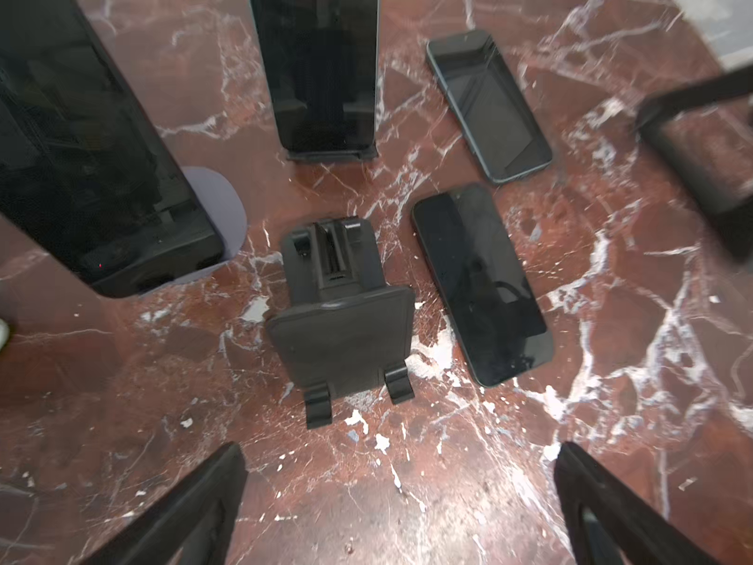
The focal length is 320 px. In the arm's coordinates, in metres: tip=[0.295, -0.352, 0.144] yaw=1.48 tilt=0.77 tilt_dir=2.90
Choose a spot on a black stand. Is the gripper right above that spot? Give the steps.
Black stand: pixel (352, 346)
Spot straight below the gripper: (368, 419)
Offset right in the picture ≈ -0.014 m
Offset up in the picture ≈ 0.039 m
Picture right, in the arm's axes = (cos(yaw), sin(yaw)) = (cos(1.48), sin(1.48)) = (0.091, 0.996)
Picture up, in the arm's axes = (-sin(yaw), cos(yaw)) = (-0.996, 0.091)
Move = offset right · picture right + offset up · picture up = -0.014 · (0.091, 0.996) + 0.039 · (-0.996, 0.091) = (-0.040, -0.010) m
Target = tip + move = (0.295, -0.352) + (-0.040, -0.010) = (0.255, -0.362) m
Length of the move = √((-0.040)² + (-0.010)²) = 0.041 m
Lined up (within 0.02 m)? 0.041 ≥ 0.02, so no
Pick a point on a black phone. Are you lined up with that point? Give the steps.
Black phone: pixel (315, 36)
Spot straight below the gripper: (368, 419)
Offset right in the picture ≈ -0.043 m
Offset up in the picture ≈ 0.205 m
Picture right, in the arm's axes = (cos(yaw), sin(yaw)) = (cos(1.48), sin(1.48)) = (0.091, 0.996)
Picture up, in the arm's axes = (-sin(yaw), cos(yaw)) = (-0.996, 0.091)
Move = offset right · picture right + offset up · picture up = -0.043 · (0.091, 0.996) + 0.205 · (-0.996, 0.091) = (-0.208, -0.024) m
Target = tip + move = (0.295, -0.352) + (-0.208, -0.024) = (0.087, -0.376) m
Length of the move = √((-0.208)² + (-0.024)²) = 0.209 m
Lined up (within 0.02 m)? 0.209 ≥ 0.02, so no
